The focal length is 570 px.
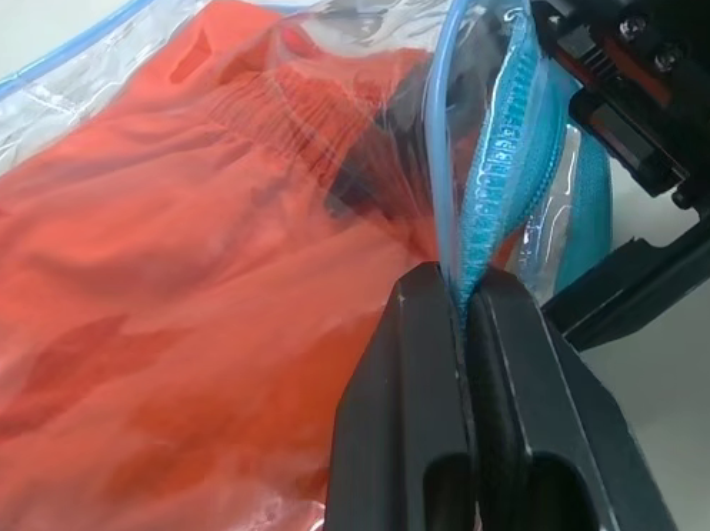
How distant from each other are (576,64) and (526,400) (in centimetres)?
10.0

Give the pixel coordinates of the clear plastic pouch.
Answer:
(115, 16)

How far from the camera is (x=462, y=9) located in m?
0.111

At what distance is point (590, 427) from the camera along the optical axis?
2.37 inches

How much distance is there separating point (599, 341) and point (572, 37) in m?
0.073

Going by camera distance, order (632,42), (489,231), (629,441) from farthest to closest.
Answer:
(632,42)
(489,231)
(629,441)

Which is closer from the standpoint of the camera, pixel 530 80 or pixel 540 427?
pixel 540 427

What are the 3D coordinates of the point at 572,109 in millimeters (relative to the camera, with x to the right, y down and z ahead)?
(57, -41, 143)

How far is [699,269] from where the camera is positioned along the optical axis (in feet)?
0.401

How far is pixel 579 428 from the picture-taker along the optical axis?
2.36 inches

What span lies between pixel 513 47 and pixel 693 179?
0.063 metres

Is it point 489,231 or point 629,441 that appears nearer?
point 629,441

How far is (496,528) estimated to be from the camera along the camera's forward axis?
0.064 meters

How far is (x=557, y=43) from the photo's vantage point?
131mm

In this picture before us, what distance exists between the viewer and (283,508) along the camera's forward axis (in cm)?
9.3

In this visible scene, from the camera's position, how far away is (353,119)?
0.459ft

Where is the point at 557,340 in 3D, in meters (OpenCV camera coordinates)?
(0.025, 0.009, 0.069)

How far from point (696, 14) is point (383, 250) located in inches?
3.24
